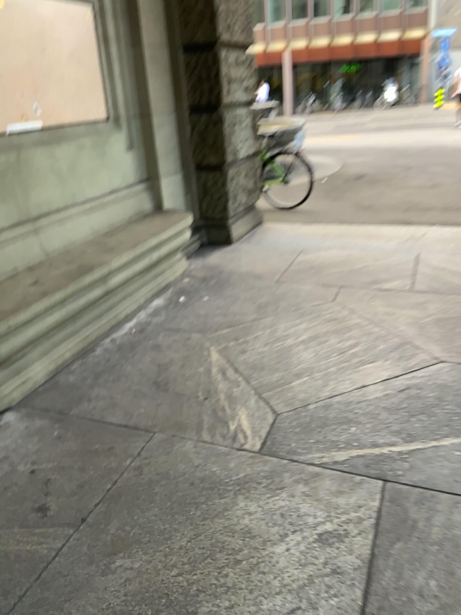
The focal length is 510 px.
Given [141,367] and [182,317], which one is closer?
[141,367]

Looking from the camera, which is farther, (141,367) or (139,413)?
(141,367)

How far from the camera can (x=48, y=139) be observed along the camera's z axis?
10.5 feet

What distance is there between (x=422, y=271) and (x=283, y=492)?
254 centimetres

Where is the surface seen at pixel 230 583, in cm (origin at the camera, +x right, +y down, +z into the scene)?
(0, 87, 157)

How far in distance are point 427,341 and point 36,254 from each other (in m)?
2.34

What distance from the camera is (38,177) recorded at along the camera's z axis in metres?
3.12

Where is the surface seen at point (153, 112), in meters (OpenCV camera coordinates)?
(-0.62, -1.54, 4.22)

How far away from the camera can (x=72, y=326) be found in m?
2.94

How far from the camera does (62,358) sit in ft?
9.51

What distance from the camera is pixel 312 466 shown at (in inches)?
80.0

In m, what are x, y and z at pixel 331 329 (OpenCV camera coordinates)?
(0.61, 0.17, 3.10)

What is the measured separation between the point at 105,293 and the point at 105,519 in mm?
1570

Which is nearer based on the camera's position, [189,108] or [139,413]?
[139,413]

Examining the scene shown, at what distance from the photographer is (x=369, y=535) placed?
1704mm

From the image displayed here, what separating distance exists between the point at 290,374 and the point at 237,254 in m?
2.06

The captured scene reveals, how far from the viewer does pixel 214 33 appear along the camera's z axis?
4410mm

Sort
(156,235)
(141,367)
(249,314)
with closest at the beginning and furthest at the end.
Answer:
(141,367), (249,314), (156,235)

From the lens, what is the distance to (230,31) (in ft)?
14.8

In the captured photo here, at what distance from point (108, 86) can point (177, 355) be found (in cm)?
209

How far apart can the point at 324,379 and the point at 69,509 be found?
52.4 inches

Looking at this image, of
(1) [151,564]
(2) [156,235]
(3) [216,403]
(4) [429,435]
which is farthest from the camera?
(2) [156,235]

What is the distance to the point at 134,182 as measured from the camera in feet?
13.4
